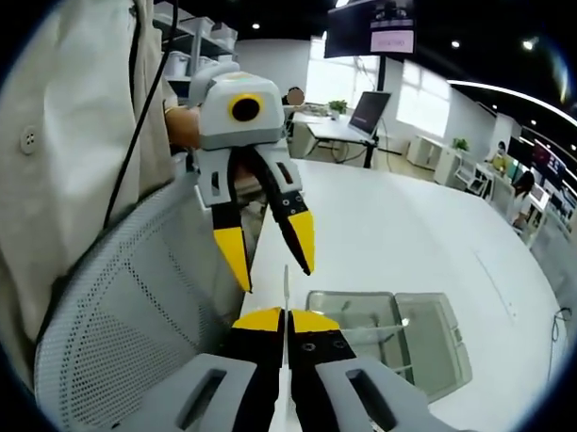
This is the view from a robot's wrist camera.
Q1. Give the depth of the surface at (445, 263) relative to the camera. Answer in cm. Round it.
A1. 33 centimeters.

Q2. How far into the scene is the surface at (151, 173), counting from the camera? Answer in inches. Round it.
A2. 7 inches.

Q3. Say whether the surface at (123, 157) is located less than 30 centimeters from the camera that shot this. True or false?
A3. True.

